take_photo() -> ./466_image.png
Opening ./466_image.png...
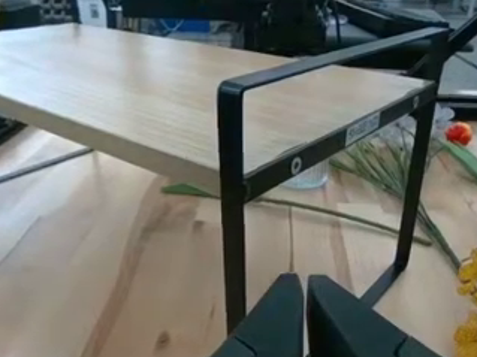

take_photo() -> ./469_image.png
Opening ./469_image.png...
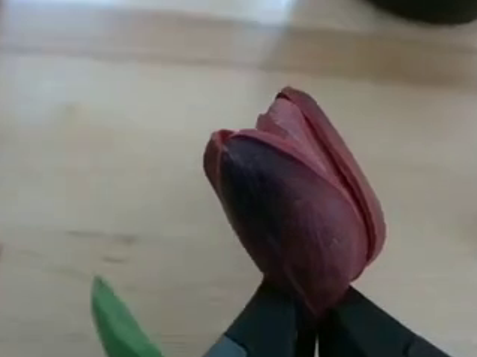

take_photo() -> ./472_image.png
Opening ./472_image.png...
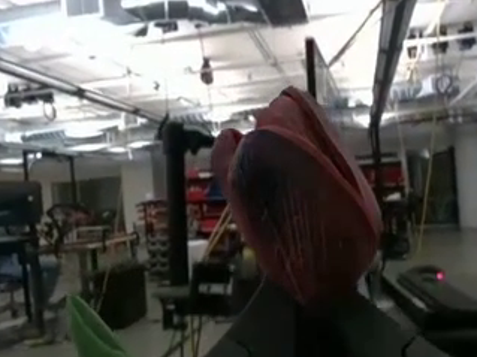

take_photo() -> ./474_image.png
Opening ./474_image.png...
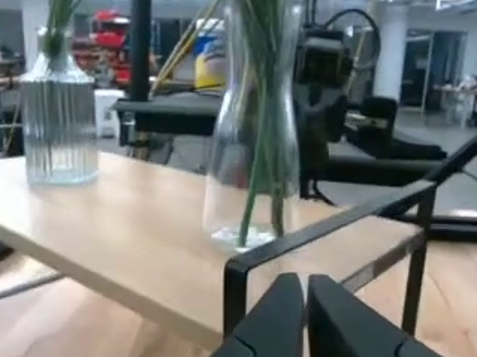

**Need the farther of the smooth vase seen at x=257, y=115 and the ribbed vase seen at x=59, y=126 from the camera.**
The ribbed vase.

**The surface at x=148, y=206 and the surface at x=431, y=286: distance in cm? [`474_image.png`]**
Roughly 41.7 cm.

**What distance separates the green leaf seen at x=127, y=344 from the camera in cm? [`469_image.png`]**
Roughly 13.3 cm.

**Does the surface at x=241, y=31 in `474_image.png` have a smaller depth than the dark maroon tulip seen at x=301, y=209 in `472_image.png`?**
No.

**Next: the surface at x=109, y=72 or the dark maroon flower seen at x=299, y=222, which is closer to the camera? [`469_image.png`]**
The dark maroon flower seen at x=299, y=222.

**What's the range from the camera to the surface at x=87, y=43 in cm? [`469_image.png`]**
Roughly 18.2 cm.

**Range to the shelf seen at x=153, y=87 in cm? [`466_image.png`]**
Roughly 30.1 cm.

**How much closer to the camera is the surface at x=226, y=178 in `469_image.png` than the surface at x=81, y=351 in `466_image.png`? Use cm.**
20.8 cm.

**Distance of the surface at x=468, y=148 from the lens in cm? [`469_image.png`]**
Roughly 18.0 cm.

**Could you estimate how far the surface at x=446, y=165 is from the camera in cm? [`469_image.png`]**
Roughly 17.6 cm.

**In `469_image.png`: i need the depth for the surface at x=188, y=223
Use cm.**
Roughly 15.6 cm.

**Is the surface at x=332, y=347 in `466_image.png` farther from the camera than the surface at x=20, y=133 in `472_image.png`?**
No.

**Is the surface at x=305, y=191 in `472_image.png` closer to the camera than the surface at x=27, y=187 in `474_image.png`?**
Yes.

